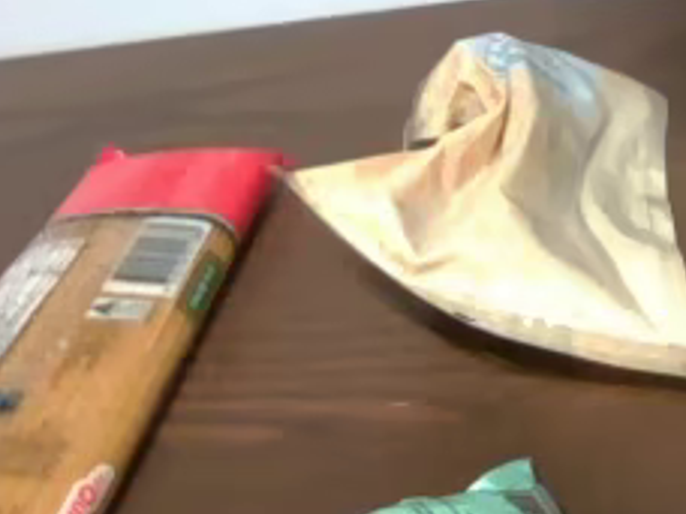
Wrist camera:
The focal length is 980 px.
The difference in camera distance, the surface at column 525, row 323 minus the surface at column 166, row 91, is -272 mm.
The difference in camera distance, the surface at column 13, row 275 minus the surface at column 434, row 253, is 83 mm.
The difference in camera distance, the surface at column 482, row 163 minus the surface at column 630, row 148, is -58 mm.
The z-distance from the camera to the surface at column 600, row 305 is 329 mm.
